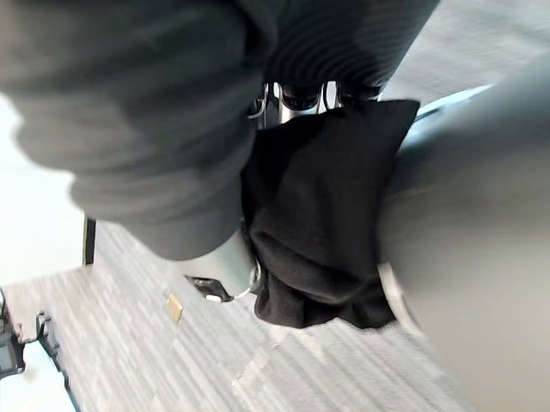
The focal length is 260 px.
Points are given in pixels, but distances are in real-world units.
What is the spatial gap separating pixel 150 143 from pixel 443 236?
0.083 meters

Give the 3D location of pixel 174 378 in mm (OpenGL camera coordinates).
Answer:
(-485, -837, -1340)

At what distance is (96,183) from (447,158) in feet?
0.325

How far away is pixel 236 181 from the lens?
6.8 centimetres

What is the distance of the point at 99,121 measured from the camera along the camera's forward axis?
44 mm

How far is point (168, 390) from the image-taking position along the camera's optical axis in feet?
4.499

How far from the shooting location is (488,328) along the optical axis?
2.51 inches

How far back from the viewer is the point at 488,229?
63 millimetres

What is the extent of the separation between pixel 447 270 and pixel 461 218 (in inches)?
0.61

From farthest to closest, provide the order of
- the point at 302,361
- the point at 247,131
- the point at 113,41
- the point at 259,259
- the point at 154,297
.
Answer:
the point at 154,297
the point at 302,361
the point at 259,259
the point at 247,131
the point at 113,41

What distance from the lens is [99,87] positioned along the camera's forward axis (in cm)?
4.0

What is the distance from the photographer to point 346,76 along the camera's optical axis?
0.079 m

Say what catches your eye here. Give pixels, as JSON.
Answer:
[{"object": "black cloth", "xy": [317, 222]}]

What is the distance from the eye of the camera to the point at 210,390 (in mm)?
1171

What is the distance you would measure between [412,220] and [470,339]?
0.037m

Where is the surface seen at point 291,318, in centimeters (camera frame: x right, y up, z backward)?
(1.1, -4.8, -12.1)

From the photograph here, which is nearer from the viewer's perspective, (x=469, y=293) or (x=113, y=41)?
(x=113, y=41)

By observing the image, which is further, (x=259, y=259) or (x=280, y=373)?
(x=280, y=373)
